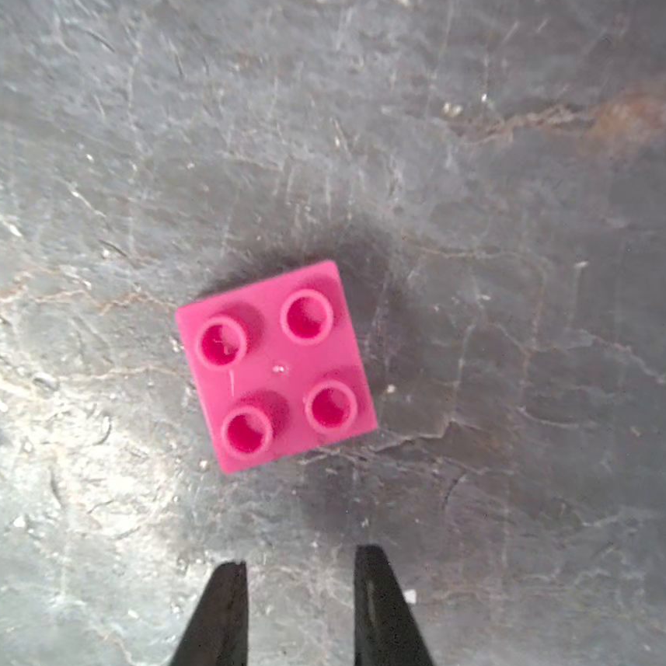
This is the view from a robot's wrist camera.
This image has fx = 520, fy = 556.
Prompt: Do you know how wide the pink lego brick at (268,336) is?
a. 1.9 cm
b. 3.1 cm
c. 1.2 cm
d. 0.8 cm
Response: b

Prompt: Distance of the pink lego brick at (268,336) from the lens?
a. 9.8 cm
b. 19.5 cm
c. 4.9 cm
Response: a

